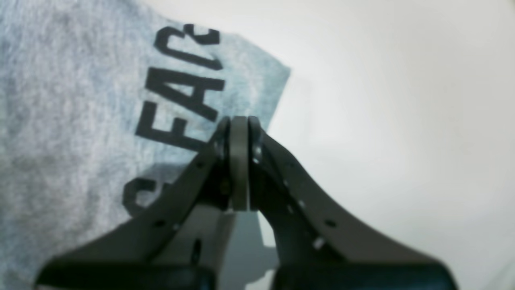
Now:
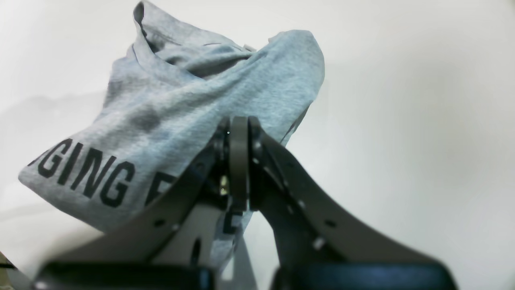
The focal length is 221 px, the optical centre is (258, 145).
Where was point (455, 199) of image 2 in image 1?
[420, 205]
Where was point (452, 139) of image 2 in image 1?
[441, 127]
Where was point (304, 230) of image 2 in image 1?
on the gripper
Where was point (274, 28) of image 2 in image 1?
out of view
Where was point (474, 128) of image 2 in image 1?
[474, 112]
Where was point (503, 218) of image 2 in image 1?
[467, 228]
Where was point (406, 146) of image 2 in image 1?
[379, 133]
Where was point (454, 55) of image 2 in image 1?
out of view
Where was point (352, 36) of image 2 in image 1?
out of view
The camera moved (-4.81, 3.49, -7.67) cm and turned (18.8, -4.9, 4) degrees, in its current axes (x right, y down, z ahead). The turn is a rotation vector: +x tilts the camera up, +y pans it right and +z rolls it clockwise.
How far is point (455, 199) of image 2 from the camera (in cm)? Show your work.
In image 1: (420, 205)
Lens distortion: small
Corrected for the turn = (420, 205) rotated by (-18.8, 4.9, -4) degrees = (489, 287)
Shift in y = 287 - 199 = 88 px
Pixels from centre = 287 - 145 = 142 px
Depth = (focal length × move down - pixels from centre × move ahead) / shift = (221 × 3.49 - 142 × (-7.67)) / 88 = (771.29 - (-1089.14)) / 88 = 1860.43 / 88 = 21.1 cm
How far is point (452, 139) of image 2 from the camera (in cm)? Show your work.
In image 1: (441, 127)
Lens distortion: small
Corrected for the turn = (441, 127) rotated by (-18.8, 4.9, -4) degrees = (480, 187)
Shift in y = 187 - 139 = 48 px
Pixels from centre = 187 - 145 = 42 px
Depth = (focal length × move down - pixels from centre × move ahead) / shift = (221 × 3.49 - 42 × (-7.67)) / 48 = (771.29 - (-322.14)) / 48 = 1093.43 / 48 = 22.8 cm
